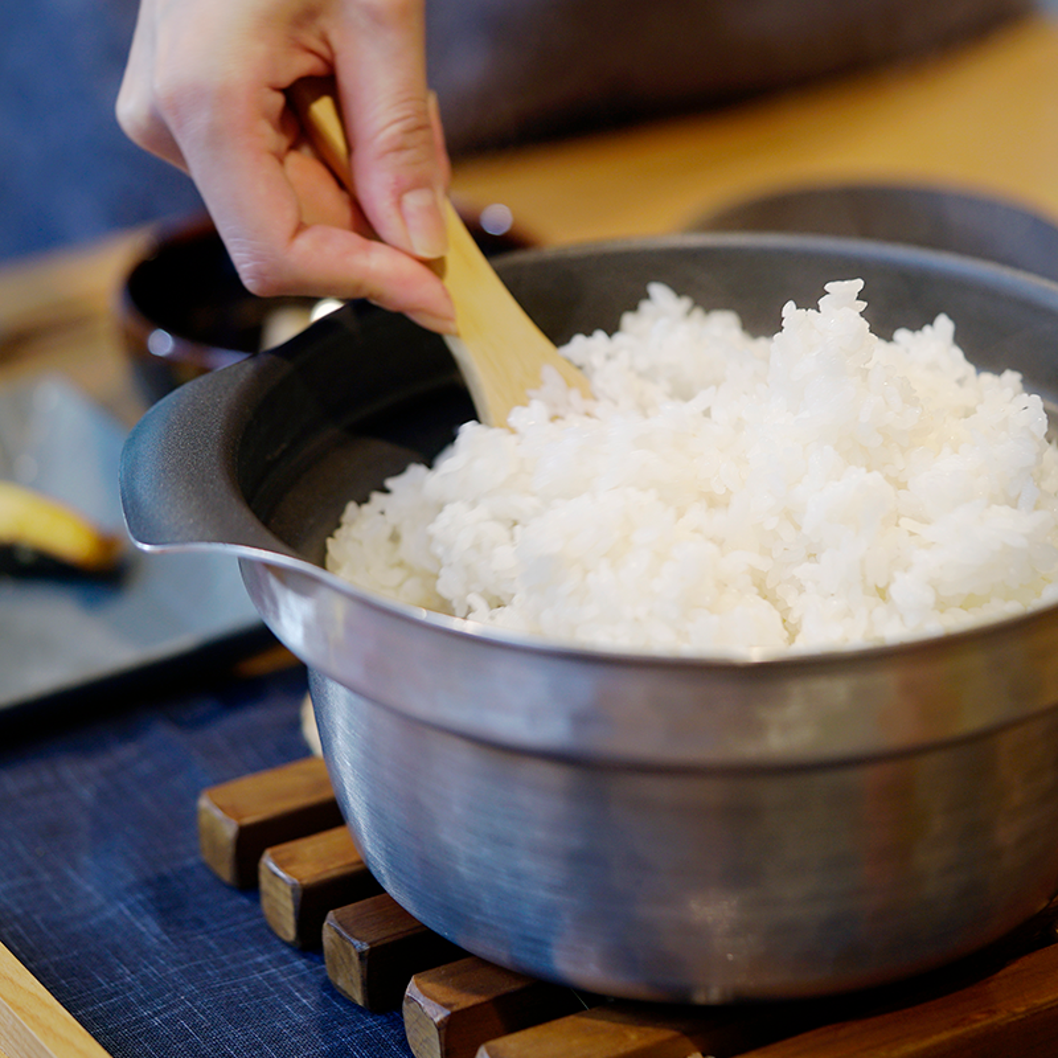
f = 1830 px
lens-to-wooden slat at (262, 816) distance - 53.3 cm
estimated depth of the pot handle at (193, 478) - 43.6 cm
measured depth of the wooden rice paddle at (470, 284) - 54.1 cm
camera range to point (4, 722) - 59.1 cm
camera proximity point (780, 821) vs point (384, 364) - Point (780, 821)
